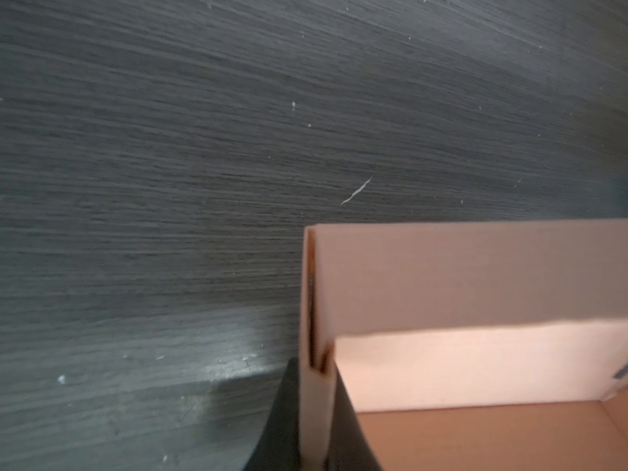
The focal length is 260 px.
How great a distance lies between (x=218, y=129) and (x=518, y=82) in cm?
21.8

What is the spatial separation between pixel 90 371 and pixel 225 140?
11.3 cm

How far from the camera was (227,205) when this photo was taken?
12.9cm

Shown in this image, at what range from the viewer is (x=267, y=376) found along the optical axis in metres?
0.144

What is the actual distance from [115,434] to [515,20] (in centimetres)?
33.7

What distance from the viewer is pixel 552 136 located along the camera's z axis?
21.2 centimetres

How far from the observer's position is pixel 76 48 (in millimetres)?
103

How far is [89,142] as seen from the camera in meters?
0.107

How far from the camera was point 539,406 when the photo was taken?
13.9cm

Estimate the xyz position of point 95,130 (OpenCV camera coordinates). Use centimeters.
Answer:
(-9.2, -4.1, 10.7)

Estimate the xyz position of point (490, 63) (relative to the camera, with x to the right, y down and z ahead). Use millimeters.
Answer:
(124, -113, 183)

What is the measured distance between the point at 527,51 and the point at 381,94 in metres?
0.137

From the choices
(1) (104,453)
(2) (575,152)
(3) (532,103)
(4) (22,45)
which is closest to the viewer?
(4) (22,45)

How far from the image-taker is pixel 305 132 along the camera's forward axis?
140 mm

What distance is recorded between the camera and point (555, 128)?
0.698ft

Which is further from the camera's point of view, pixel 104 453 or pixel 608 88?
pixel 608 88

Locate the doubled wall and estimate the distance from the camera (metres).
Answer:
(316, 407), 0.070 metres

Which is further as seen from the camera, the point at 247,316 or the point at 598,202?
the point at 598,202
